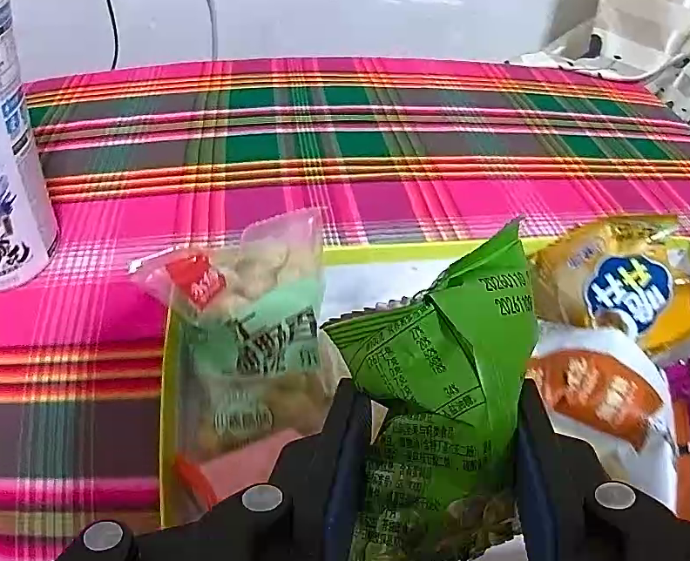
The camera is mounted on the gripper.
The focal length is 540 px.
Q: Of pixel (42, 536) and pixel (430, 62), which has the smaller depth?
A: Pixel (42, 536)
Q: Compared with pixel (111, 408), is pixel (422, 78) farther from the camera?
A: Yes
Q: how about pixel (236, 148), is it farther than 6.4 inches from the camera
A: Yes
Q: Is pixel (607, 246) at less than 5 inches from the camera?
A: No
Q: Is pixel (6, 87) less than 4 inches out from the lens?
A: No
